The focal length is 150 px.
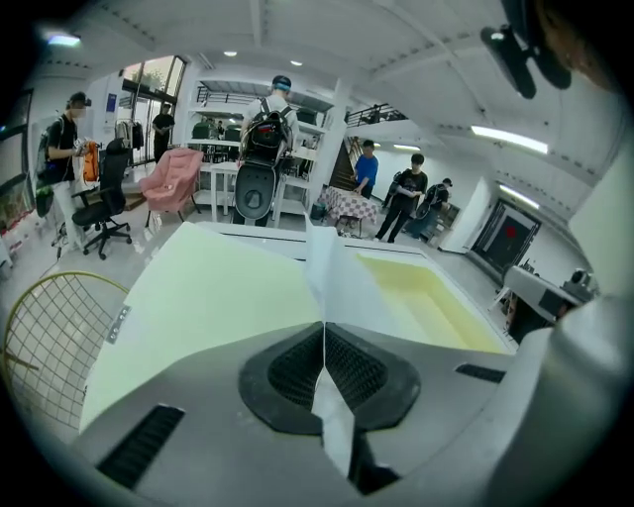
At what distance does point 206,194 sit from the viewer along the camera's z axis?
197.5 cm

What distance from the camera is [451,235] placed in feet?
10.866

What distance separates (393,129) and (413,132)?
0.736 meters

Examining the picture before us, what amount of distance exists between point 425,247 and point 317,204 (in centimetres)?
301.8

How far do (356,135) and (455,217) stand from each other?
5.180m

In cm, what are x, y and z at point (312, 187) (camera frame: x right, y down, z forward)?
(-13.0, -106.9, 236.2)

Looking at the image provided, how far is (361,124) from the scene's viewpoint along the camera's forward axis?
17.541ft

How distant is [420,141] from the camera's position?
3.567 metres

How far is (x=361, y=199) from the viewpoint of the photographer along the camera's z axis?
207.0 cm

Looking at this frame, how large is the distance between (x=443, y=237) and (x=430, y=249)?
0.636 meters

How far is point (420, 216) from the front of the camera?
3.416 metres

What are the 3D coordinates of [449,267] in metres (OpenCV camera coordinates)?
(3.012, 0.374, 2.852)

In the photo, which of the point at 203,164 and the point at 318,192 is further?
the point at 318,192

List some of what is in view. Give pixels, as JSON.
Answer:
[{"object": "paper", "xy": [322, 267]}, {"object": "folder", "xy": [209, 297]}, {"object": "pink chair", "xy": [172, 177]}]

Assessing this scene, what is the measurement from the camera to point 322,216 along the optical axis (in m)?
2.658

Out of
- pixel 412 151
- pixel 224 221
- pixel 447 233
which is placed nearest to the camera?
pixel 224 221

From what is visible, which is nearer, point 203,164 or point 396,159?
point 203,164

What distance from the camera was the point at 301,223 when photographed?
7.767 ft
